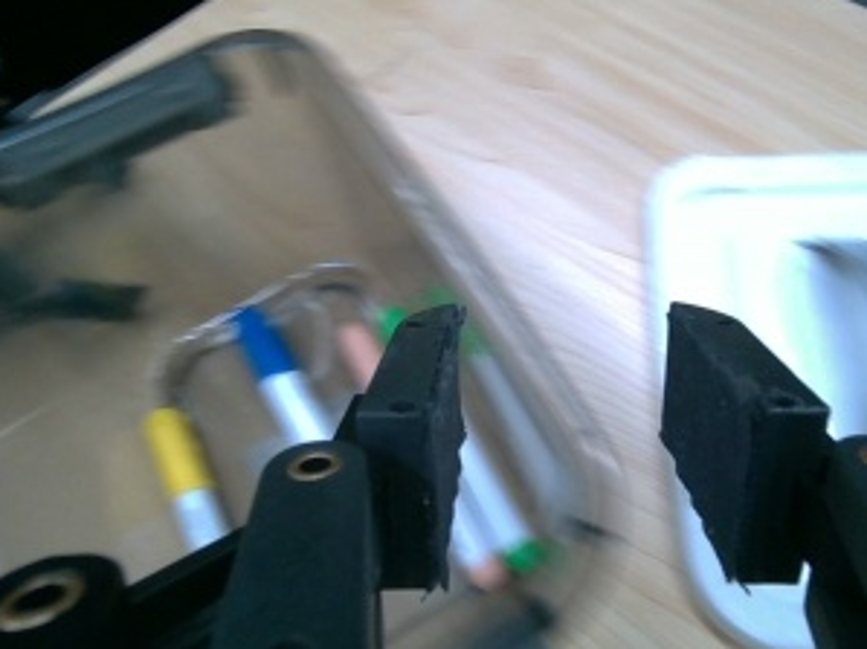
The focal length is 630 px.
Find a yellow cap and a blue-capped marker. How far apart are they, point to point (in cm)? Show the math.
Yellow cap: at (172, 444), depth ≈ 27.6 cm
Blue-capped marker: at (305, 421), depth ≈ 27.7 cm
Offset in the image plane ≈ 6.0 cm
Depth offset = 27.7 - 27.6 = 0.1 cm
Straight-line distance = sqrt(offset in the image plane^2 + depth offset^2) = sqrt(6.0^2 + 0.1^2) = 6.0 cm
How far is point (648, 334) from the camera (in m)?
0.307
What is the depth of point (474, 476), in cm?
26.2
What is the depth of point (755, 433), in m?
0.072
